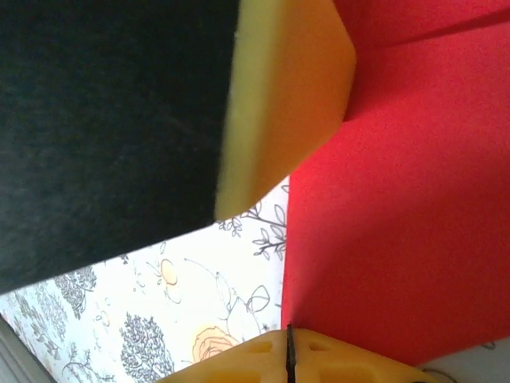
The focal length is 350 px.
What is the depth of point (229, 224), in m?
0.10
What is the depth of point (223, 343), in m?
0.12
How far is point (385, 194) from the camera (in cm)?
7.0
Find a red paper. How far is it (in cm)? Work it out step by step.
Location: (427, 248)
Edge pixels: (425, 41), (425, 360)
Span in the image = 360 - 41 = 319 px
Real span ≈ 6.1 cm
Depth = focal length × real span / span in the image = 350 × 6.1 / 319 = 6.7 cm
